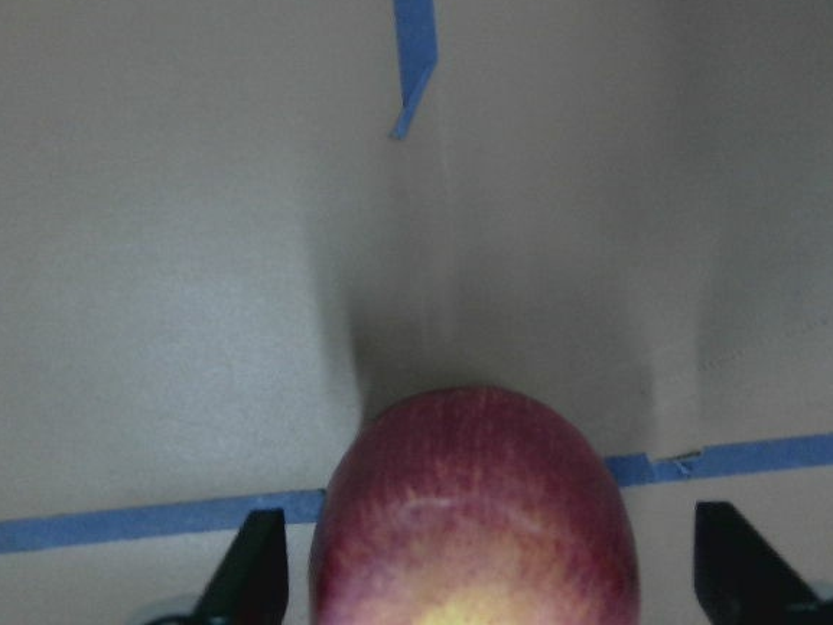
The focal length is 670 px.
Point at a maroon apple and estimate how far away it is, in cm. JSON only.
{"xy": [472, 513], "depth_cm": 13.1}
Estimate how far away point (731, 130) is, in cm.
17.4
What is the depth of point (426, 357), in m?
0.183
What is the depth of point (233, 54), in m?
0.168
